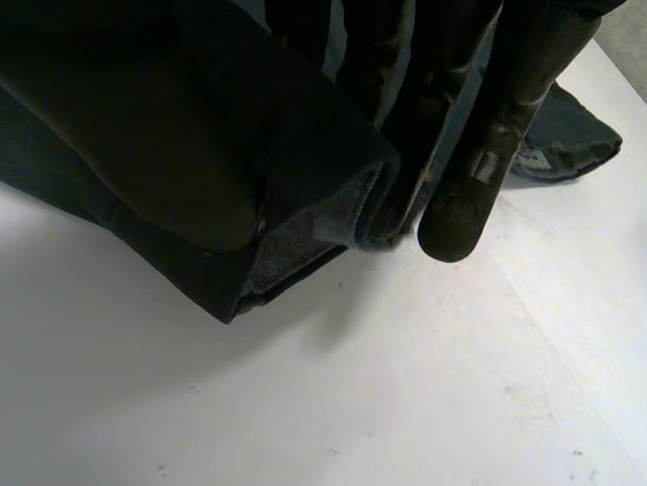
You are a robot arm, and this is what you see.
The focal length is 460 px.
The camera's distance to the surface at (623, 411) comes out to 23.8 cm.
From the surface at (513, 179) to the surface at (229, 417) it is 23.9 cm.
The 3D distance between the surface at (271, 403) and the surface at (455, 360) comes to 8.7 cm.
